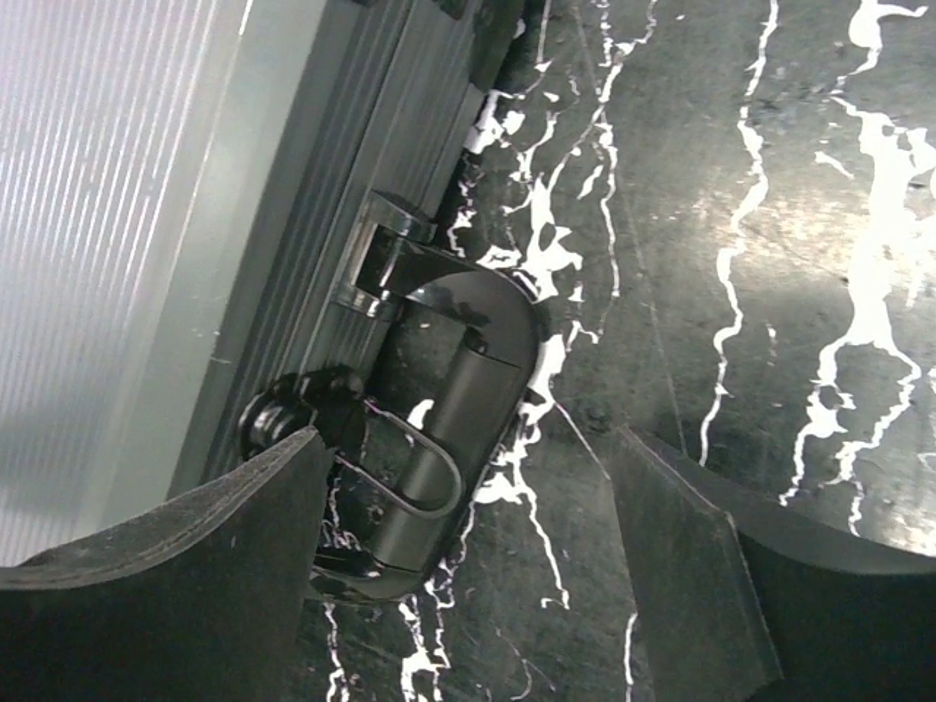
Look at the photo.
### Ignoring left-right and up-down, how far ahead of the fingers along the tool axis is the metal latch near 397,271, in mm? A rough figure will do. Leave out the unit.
63

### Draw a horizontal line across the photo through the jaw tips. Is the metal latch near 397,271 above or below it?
above

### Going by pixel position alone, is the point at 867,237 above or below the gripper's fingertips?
above

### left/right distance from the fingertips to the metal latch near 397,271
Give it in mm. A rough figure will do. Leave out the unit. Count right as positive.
-22

